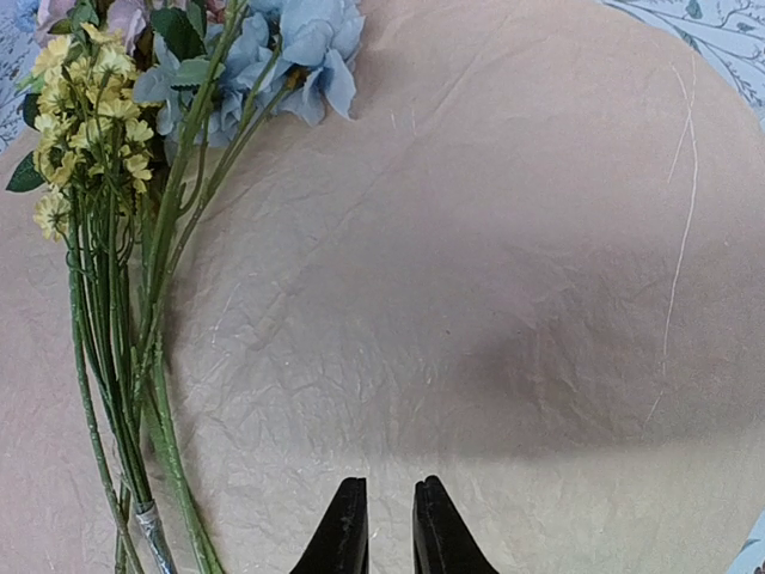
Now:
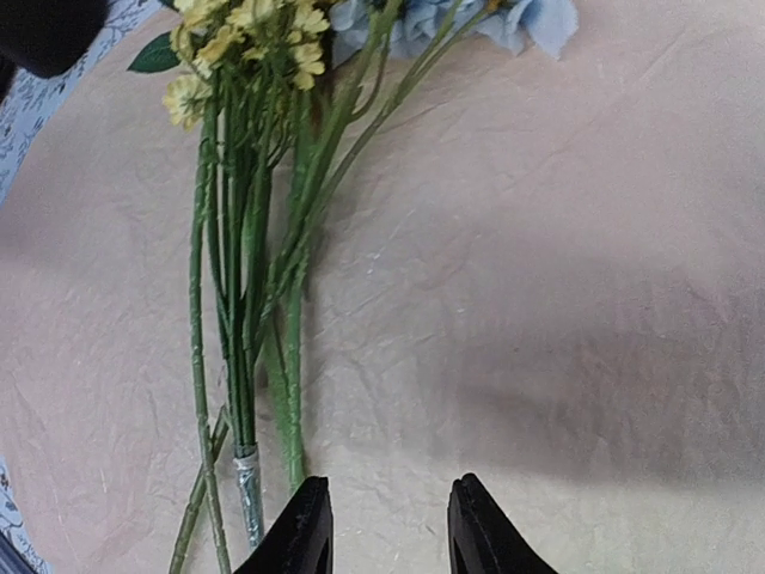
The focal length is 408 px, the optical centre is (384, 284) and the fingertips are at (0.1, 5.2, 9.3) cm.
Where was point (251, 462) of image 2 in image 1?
[151, 516]
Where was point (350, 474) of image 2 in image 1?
[236, 516]
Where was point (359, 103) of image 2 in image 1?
[185, 198]
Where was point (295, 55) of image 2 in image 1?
[127, 166]
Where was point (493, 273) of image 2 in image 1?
[308, 326]
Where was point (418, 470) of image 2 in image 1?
[289, 504]
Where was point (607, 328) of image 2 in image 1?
[414, 357]
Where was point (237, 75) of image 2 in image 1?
[85, 191]
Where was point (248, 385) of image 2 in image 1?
[135, 451]
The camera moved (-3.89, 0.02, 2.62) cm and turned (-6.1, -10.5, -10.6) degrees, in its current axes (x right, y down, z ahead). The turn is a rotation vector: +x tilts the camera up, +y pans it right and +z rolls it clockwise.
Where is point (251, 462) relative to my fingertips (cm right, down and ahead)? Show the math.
Same point in image 1: (151, 516)
Lens distortion: too large to triangulate
Depth by eye ≈ 13.6 cm
Right of the camera ≈ -4.9 cm
Down from the camera ≈ 6.6 cm
From the fingertips = (right, down, depth) − fingertips = (-4.9, 6.6, 13.6) − (0.1, 5.2, 9.3) = (-5.0, 1.4, 4.3) cm
Would the fingertips close on that exact spot? no
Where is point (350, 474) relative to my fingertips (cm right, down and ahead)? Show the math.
Same point in image 1: (236, 516)
Lens distortion: too large to triangulate
Depth by eye ≈ 14.5 cm
Right of the camera ≈ -1.3 cm
Down from the camera ≈ 7.3 cm
From the fingertips = (right, down, depth) − fingertips = (-1.3, 7.3, 14.5) − (0.1, 5.2, 9.3) = (-1.4, 2.1, 5.2) cm
Would the fingertips close on that exact spot? no
